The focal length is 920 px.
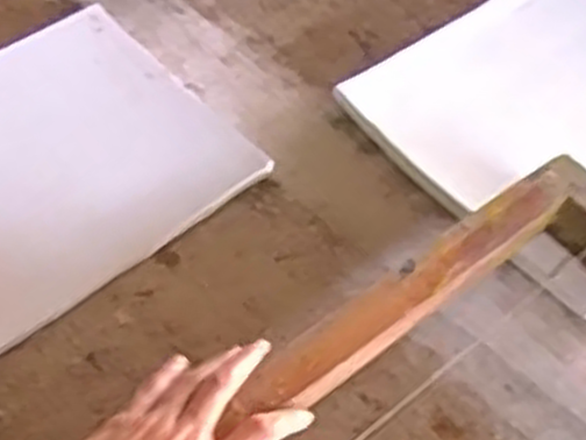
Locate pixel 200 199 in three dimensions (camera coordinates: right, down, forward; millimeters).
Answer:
(-62, -14, 613)

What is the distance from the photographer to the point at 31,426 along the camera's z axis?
511 millimetres

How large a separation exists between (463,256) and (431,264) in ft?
0.070

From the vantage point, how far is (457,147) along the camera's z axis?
68.5cm

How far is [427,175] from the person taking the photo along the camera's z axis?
2.225ft

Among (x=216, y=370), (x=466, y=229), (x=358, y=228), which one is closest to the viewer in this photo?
(x=216, y=370)

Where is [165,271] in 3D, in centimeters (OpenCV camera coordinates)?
(-8.2, 3.3, 58.2)

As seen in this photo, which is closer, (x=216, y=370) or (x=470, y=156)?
(x=216, y=370)

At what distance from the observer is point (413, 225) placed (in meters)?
0.654

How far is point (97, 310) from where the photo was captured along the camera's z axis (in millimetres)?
555

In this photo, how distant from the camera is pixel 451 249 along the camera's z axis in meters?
0.568

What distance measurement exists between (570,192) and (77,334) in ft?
1.061

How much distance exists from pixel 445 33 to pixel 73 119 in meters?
0.300

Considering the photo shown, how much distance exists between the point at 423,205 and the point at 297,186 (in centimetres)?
9.1

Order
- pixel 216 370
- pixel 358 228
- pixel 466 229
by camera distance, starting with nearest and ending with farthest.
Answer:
pixel 216 370 < pixel 466 229 < pixel 358 228

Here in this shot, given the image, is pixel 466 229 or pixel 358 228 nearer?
pixel 466 229

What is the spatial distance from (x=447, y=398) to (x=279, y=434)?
0.443ft

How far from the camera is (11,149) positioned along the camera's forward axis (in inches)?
23.69

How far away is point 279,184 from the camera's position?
0.643m

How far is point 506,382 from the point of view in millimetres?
581

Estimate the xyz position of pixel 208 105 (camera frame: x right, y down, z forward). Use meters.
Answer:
(-0.062, -0.085, 0.673)

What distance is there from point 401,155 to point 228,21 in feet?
0.595
